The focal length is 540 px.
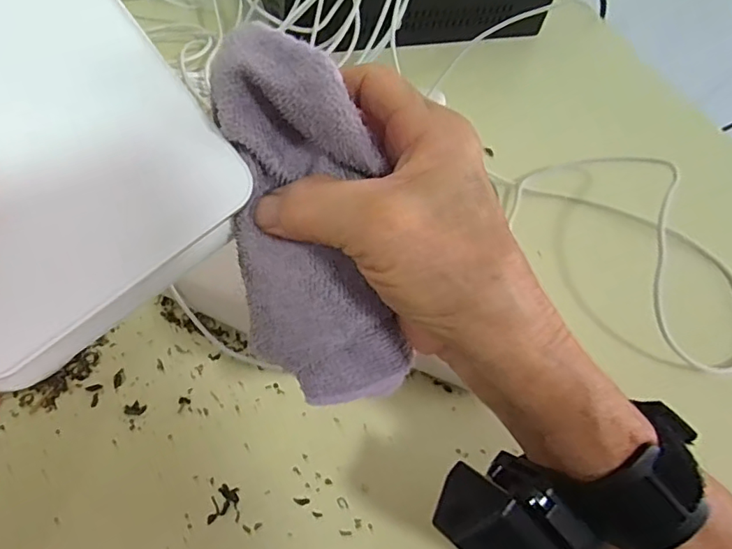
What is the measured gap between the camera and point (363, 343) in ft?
0.751

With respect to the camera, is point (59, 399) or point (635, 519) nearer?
point (635, 519)

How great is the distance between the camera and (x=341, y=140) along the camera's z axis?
0.204 m

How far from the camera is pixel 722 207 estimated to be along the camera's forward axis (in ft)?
1.713

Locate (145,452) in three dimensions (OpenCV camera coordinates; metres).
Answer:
(-0.117, 0.094, 0.275)

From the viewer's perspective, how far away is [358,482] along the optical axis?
28.9 cm

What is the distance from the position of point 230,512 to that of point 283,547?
3.0 cm

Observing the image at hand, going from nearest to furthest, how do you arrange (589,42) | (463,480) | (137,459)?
(463,480) → (137,459) → (589,42)

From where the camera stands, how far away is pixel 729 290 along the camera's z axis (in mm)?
412

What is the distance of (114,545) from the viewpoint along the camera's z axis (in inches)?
9.90

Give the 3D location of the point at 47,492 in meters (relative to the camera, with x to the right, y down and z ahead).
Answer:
(-0.161, 0.110, 0.255)

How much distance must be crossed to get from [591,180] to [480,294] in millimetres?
318

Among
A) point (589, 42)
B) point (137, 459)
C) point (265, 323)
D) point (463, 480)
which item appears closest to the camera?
point (265, 323)

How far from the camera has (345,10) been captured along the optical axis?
0.452 metres

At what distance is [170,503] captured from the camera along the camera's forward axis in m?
0.264

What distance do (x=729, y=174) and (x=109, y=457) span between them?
53.4 cm

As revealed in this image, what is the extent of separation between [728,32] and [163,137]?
1.343m

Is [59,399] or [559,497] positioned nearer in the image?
[559,497]

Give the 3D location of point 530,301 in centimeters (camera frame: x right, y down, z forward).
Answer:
(5.5, 0.9, 20.1)

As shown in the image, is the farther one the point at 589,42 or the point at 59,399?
the point at 589,42

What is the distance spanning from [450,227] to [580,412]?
0.260 feet

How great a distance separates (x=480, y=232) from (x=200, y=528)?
0.194 metres

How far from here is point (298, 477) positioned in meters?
0.284
